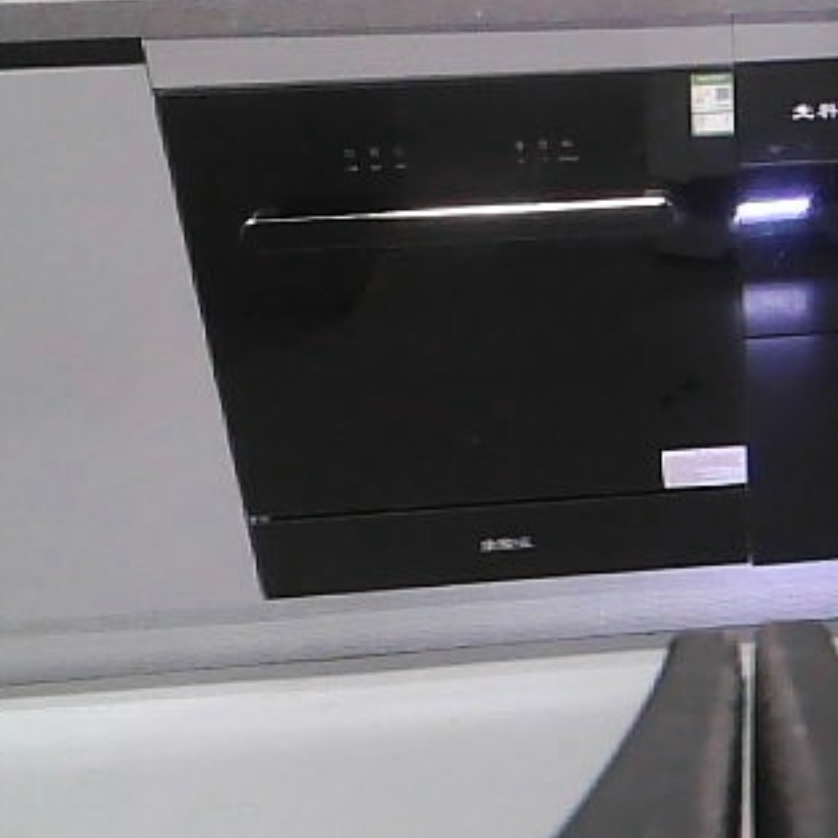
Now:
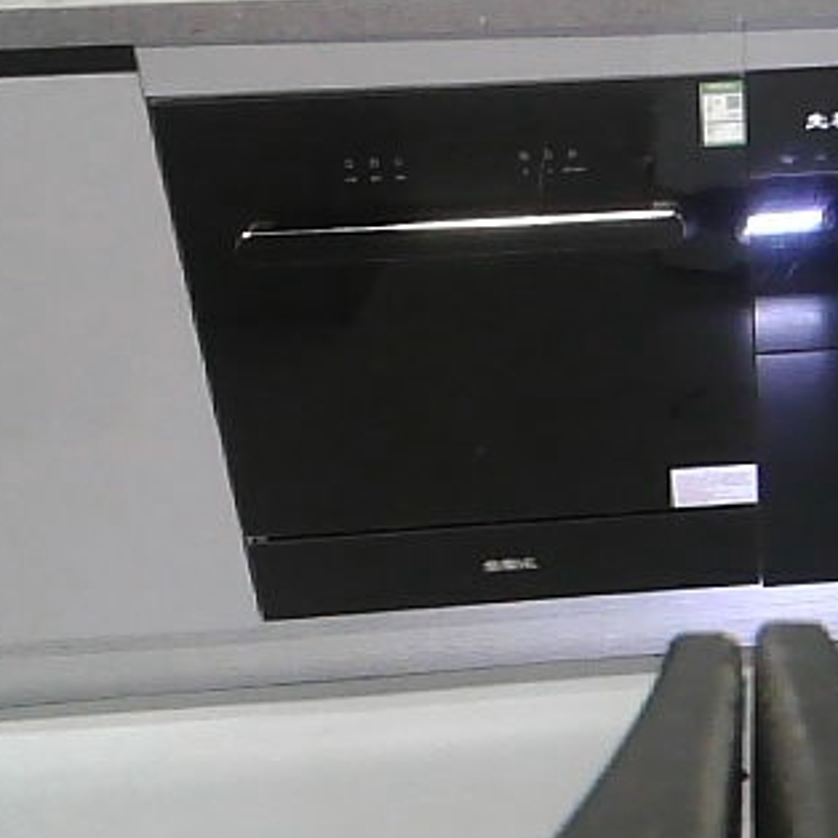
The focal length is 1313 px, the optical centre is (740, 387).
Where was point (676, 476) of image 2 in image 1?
[667, 458]
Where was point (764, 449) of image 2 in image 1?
[753, 431]
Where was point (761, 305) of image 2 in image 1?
[751, 291]
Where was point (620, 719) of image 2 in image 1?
[614, 694]
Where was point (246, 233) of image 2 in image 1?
[250, 221]
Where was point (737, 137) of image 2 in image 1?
[727, 127]
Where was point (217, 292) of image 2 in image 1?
[222, 278]
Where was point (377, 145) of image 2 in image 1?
[377, 135]
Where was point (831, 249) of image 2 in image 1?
[818, 236]
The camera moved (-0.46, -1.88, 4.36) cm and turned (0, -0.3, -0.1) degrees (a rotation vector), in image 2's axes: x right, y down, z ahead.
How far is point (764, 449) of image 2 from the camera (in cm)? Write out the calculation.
Match in image 1: (753, 431)
Lens distortion: small
Without the rotation = (753, 431) rotated by (0, 0.3, 0.1) degrees = (760, 431)
Disparity in y = 431 - 449 = -18 px
Pixels from centre = 431 - 387 = 44 px
Depth = (focal length * move down - pixels from centre * move ahead) / disparity = (1313 * (-1.88) - 44 * 4.36) / (-18) = (-2468.44 - 191.84) / (-18) = -2660.28 / (-18) = 147.8 cm
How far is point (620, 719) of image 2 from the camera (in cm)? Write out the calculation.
Match in image 1: (614, 694)
Lens distortion: small
Without the rotation = (614, 694) rotated by (0, 0.3, 0.1) degrees = (620, 694)
Disparity in y = 694 - 719 = -25 px
Pixels from centre = 694 - 387 = 307 px
Depth = (focal length * move down - pixels from centre * move ahead) / disparity = (1313 * (-1.88) - 307 * 4.36) / (-25) = (-2468.44 - 1338.52) / (-25) = -3806.96 / (-25) = 152.3 cm
